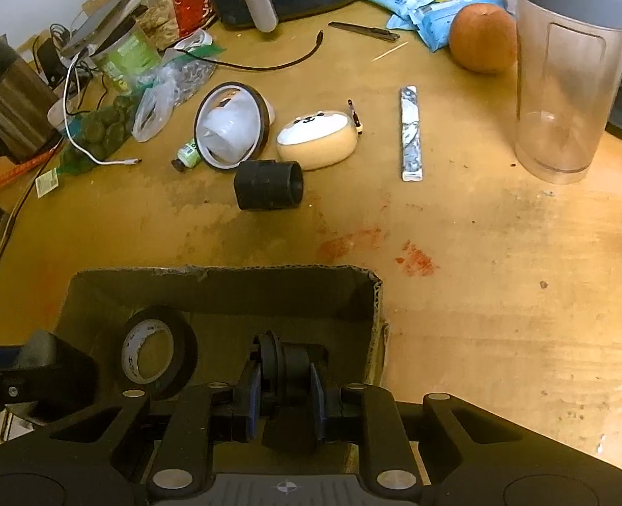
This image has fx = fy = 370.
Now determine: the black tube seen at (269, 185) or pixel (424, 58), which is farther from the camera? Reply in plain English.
Measured from the camera, the farther of the black tube seen at (269, 185) and pixel (424, 58) is pixel (424, 58).
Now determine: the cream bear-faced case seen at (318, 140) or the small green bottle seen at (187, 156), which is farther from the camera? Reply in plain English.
Measured from the camera, the farther of the cream bear-faced case seen at (318, 140) and the small green bottle seen at (187, 156) is the small green bottle.
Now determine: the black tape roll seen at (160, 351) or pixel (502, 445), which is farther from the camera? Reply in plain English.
Measured from the camera, the farther of the black tape roll seen at (160, 351) and pixel (502, 445) is the black tape roll seen at (160, 351).
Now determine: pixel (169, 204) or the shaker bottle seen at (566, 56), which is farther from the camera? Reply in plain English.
Measured from the camera, the farther of pixel (169, 204) and the shaker bottle seen at (566, 56) is pixel (169, 204).
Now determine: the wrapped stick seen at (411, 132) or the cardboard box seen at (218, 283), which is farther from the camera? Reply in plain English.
Measured from the camera, the farther of the wrapped stick seen at (411, 132) and the cardboard box seen at (218, 283) is the wrapped stick.
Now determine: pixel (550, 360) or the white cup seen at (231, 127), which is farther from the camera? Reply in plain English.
Measured from the camera, the farther of pixel (550, 360) and the white cup seen at (231, 127) is the white cup seen at (231, 127).
